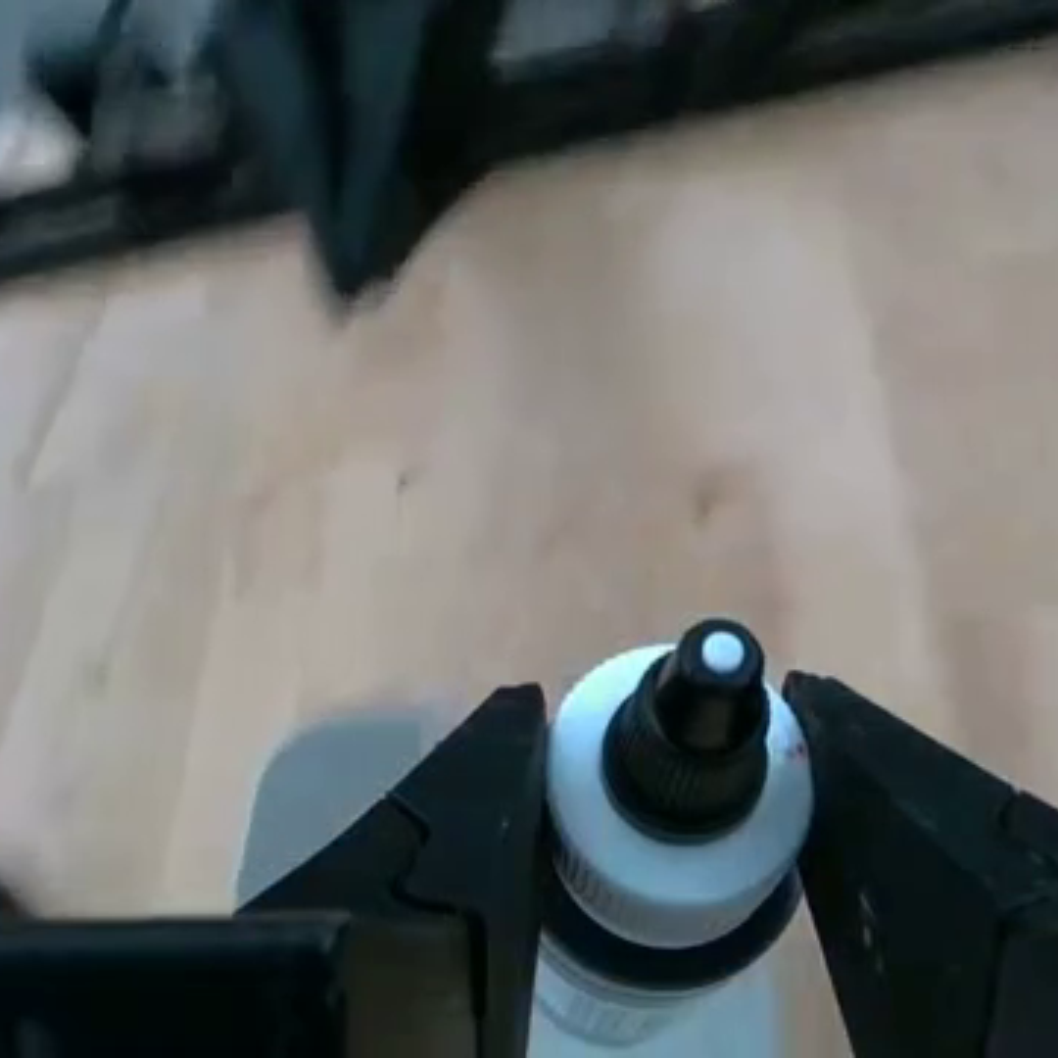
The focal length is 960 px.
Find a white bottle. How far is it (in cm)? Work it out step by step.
Position in the image: (671, 794)
Edges: (556, 827), (802, 840)
Size in pixels = sqrt((802 - 556)^2 + (840 - 827)^2) = 246 px
True size: about 2.3 cm
Depth = focal length * true size / size in pixels = 960 * 2.3 / 246 = 9.0 cm
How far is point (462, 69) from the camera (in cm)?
24.0
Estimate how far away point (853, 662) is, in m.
0.316
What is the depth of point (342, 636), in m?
0.377
